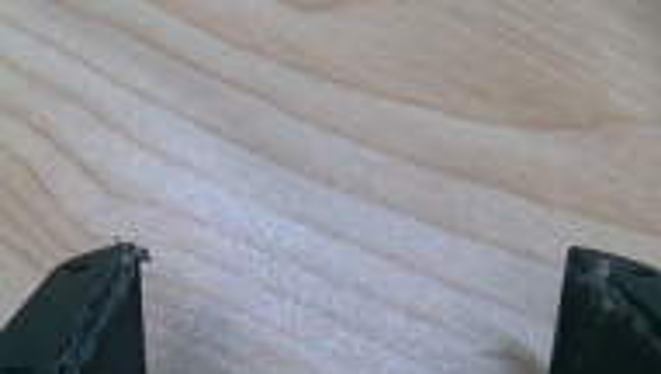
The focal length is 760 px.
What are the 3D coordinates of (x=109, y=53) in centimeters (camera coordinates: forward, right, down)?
(14.1, -4.1, -2.4)

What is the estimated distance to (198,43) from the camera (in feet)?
0.47

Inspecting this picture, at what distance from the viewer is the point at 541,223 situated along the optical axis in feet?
0.41

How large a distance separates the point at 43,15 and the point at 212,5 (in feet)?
0.11

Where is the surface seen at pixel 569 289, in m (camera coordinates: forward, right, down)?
(0.089, 0.028, 0.012)

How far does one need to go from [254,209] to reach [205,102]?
0.03 metres

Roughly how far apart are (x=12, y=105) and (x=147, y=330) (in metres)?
0.05

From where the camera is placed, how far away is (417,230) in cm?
12.1

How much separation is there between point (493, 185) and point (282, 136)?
0.04m

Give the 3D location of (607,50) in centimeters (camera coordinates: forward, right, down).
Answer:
(14.7, 5.1, -2.5)

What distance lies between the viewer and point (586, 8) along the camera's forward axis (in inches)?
6.06

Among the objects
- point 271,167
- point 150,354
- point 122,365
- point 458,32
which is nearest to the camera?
point 122,365

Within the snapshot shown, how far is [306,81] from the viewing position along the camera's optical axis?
0.14 metres

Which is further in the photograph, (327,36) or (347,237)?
(327,36)

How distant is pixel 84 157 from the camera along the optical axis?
12.6 cm

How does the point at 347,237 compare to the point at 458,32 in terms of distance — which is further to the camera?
the point at 458,32

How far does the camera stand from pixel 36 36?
0.14m

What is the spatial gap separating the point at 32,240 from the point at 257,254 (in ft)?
0.12

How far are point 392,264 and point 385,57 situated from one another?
44 millimetres

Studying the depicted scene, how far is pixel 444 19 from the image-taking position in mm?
150

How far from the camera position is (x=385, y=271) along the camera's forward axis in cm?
11.6

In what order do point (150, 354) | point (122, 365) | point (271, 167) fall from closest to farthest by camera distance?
1. point (122, 365)
2. point (150, 354)
3. point (271, 167)
